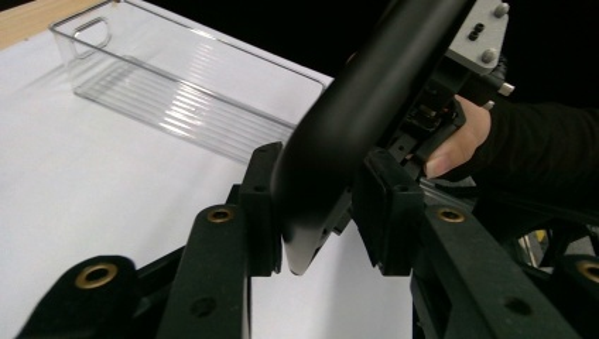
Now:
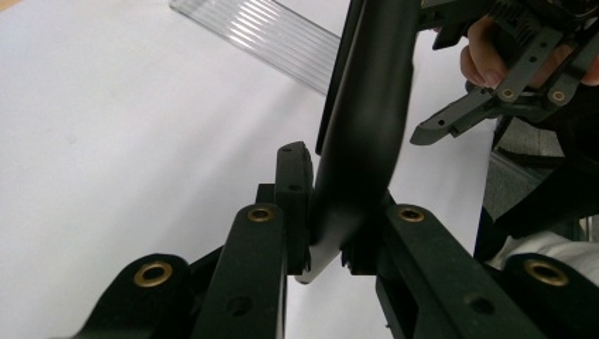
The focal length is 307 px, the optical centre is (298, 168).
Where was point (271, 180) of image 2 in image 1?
hidden
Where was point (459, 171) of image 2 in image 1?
hidden
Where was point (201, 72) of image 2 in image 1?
[110, 156]
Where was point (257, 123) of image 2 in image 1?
[175, 201]
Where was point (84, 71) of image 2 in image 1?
out of view
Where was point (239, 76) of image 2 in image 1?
[153, 155]
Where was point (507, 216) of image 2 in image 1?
hidden
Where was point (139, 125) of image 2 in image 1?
[30, 223]
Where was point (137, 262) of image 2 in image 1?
on the gripper
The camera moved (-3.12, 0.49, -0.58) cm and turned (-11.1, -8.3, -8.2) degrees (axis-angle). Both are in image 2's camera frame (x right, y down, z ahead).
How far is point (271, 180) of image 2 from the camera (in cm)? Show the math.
Match in image 1: hidden, so can't triangulate
Estimated depth ≈ 27.5 cm
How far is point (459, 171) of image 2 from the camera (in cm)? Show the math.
Match in image 1: hidden, so can't triangulate
Estimated depth ≈ 33.6 cm
